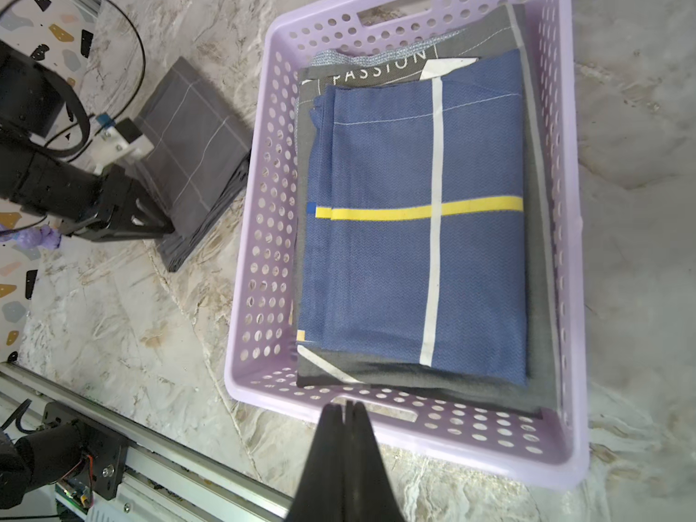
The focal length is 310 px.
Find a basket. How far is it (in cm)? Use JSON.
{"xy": [535, 451], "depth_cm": 18.2}
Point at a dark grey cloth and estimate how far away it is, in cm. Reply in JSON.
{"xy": [193, 171], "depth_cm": 43.7}
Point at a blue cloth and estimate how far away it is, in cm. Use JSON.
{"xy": [366, 270], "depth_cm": 25.3}
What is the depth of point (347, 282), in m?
0.255
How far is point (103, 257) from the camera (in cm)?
50.7
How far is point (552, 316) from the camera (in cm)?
19.3
